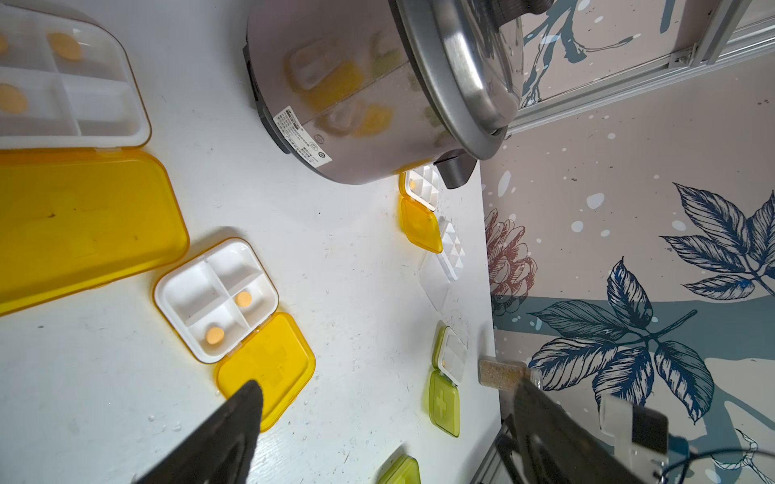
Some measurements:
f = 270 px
Rotate the picture so its right edge becomes the top. Is the lid at pixel (93,224) now above or below the rice cooker at pixel (386,83)? Return JSON.

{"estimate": "below"}

Trimming the image from the bottom edge upward, which of the rice cooker at pixel (386,83) or the lid at pixel (93,224) stays visible longer? Return JSON.

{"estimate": "the rice cooker"}

Relative to the lid at pixel (93,224), which way, right or left in the camera view, is the gripper's sideways misalignment? Return JSON.

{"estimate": "right"}

